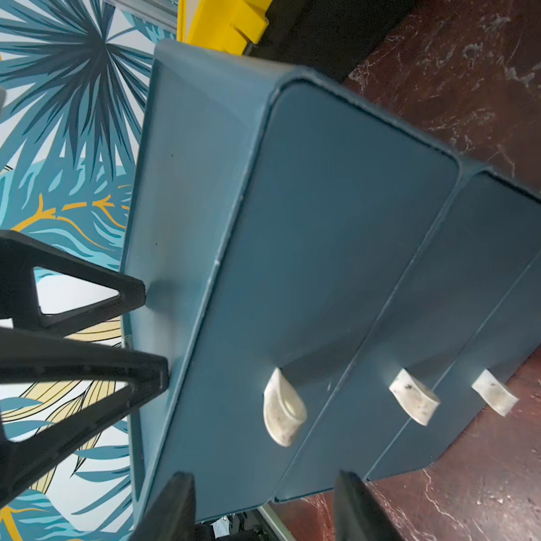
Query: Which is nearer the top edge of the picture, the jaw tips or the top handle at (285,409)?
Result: the top handle at (285,409)
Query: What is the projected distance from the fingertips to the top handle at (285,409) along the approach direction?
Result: approximately 30 millimetres
